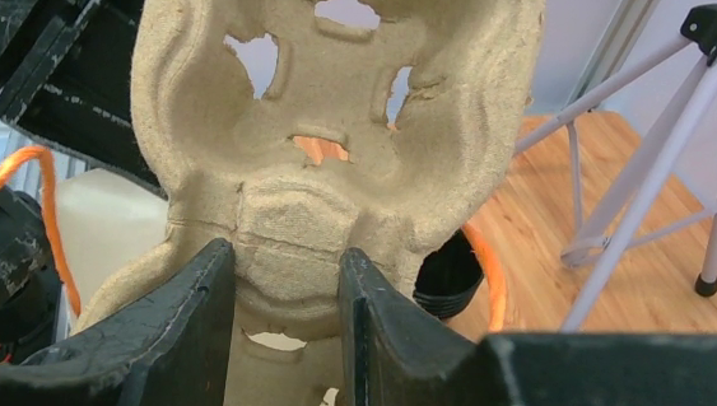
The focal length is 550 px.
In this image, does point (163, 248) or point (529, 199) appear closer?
point (163, 248)

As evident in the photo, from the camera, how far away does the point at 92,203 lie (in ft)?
0.974

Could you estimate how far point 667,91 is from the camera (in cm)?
76.0

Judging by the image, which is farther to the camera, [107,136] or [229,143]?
[107,136]

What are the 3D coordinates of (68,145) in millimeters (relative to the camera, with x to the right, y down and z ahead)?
(-119, -23, 213)

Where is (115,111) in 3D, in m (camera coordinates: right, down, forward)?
(-0.098, -0.037, 0.210)

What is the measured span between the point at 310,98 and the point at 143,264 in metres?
0.073

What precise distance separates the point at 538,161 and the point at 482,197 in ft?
2.042

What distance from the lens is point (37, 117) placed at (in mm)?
201

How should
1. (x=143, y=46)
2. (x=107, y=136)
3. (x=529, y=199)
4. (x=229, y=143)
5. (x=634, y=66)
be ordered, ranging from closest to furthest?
(x=143, y=46) → (x=229, y=143) → (x=107, y=136) → (x=634, y=66) → (x=529, y=199)

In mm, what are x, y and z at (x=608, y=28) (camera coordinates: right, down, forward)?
(353, -249, 803)

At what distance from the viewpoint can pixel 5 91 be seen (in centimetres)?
18.7

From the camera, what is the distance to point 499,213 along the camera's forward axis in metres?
0.656

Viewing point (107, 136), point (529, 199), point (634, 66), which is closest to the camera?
point (107, 136)

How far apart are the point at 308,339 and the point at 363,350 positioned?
7.2 centimetres

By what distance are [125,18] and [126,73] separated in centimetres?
2.1

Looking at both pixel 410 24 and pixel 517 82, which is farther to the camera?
pixel 410 24

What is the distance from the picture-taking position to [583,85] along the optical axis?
867 millimetres

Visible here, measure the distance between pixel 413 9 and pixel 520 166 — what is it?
0.583 m

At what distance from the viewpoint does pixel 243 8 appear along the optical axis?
0.529ft

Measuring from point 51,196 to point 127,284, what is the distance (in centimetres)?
19.5

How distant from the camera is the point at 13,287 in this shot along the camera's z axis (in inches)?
14.70

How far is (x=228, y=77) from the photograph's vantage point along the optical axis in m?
0.158
